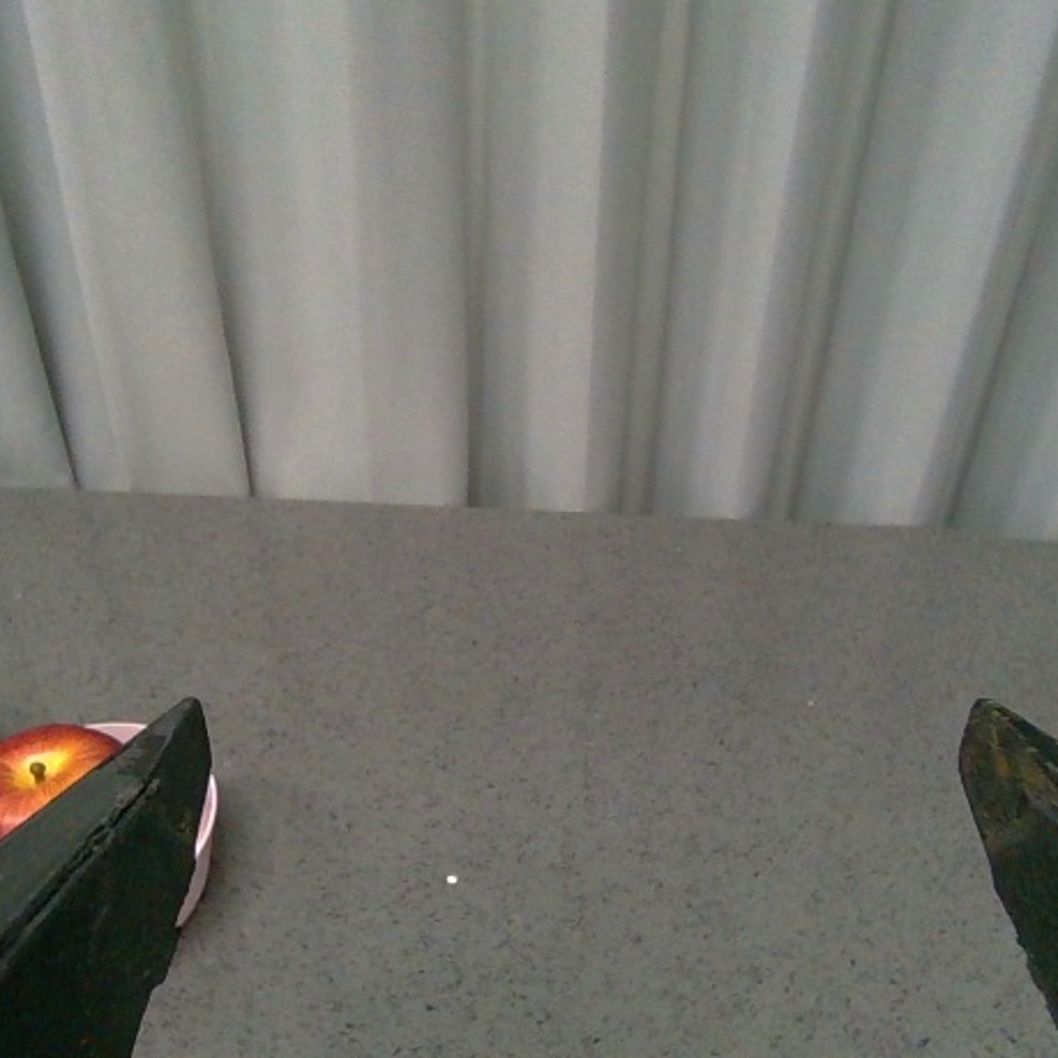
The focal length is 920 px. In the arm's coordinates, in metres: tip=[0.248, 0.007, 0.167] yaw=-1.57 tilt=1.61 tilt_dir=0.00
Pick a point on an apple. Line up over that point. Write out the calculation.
Apple: at (26, 789)
Where the gripper would land: below the image
Error right in the image ≈ -0.189 m
Error up in the image ≈ 0.180 m
Image right, in the arm's axes = (cos(yaw), sin(yaw)) = (cos(-1.57), sin(-1.57)) = (0.001, -1.000)
Image up, in the arm's axes = (-sin(yaw), cos(yaw)) = (1.000, 0.001)
Move = error right × image right + error up × image up = -0.189 × (0.001, -1.000) + 0.180 × (1.000, 0.001) = (0.180, 0.189) m
Goal = tip + move = (0.248, 0.007) + (0.180, 0.189) = (0.428, 0.196) m
Distance to move = √(0.180² + 0.189²) = 0.261 m
Lined up before moving (within 0.02 m)? 0.261 ≥ 0.02, so no
